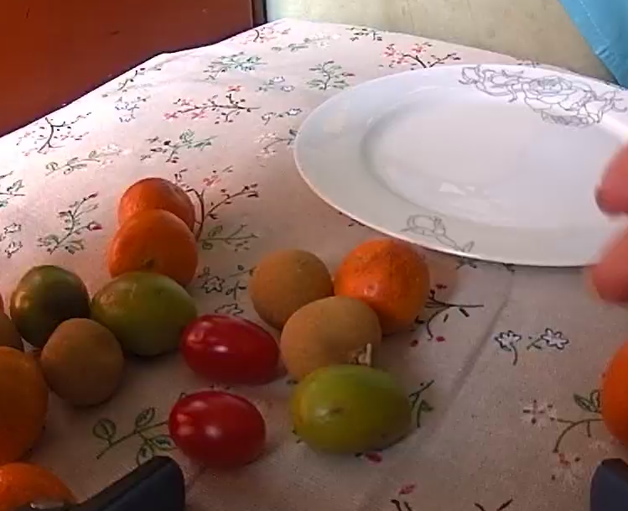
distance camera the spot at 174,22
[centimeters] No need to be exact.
47 cm.
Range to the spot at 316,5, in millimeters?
508 mm.
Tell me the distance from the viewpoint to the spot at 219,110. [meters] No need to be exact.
0.38 m.
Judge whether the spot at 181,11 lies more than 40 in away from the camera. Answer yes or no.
No.
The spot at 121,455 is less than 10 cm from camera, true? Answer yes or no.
No.
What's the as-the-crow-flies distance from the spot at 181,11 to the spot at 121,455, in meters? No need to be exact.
0.40 m.
